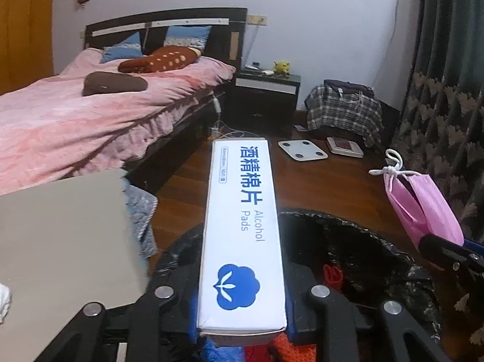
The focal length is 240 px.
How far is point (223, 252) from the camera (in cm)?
9.0
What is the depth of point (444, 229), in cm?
12.5
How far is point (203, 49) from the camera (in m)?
1.77
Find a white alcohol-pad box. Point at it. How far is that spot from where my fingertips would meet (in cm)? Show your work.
Where the fingertips would meet: at (240, 246), depth ≈ 13.1 cm
White alcohol-pad box: at (242, 289), depth ≈ 7.9 cm
Forward = object depth − fingertip depth = 7.9 − 13.1 = -5.2 cm
Right of the fingertips ≈ 0.1 cm
Down from the fingertips ≈ 0.2 cm
Straight-line distance = √(forward² + right² + down²) = √((-5.2)² + 0.1² + 0.2²) = 5.2 cm
